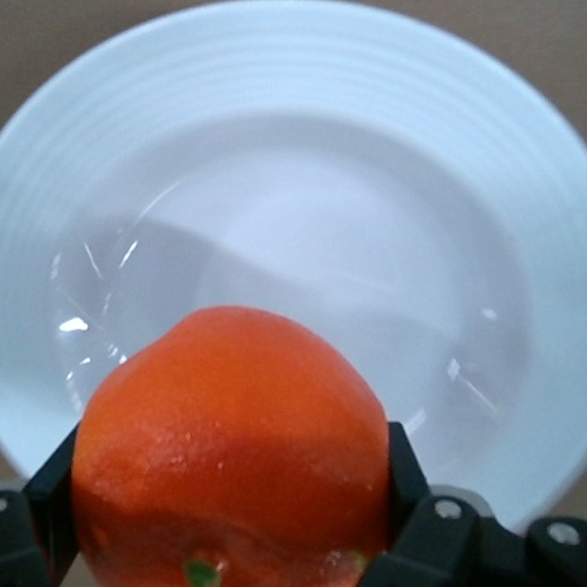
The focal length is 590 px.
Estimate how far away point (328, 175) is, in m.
0.183
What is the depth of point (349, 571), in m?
0.119
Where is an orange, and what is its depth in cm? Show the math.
Position in the image: (231, 456)
Opposite edges: (74, 452), (387, 452)
Size in the image = 387 − 74 = 313 px
True size ≈ 6.7 cm
Distance = focal length × true size / size in the image = 590 × 6.7 / 313 = 12.6 cm
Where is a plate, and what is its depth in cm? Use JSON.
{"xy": [331, 165], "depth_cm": 18.1}
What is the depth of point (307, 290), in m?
0.197
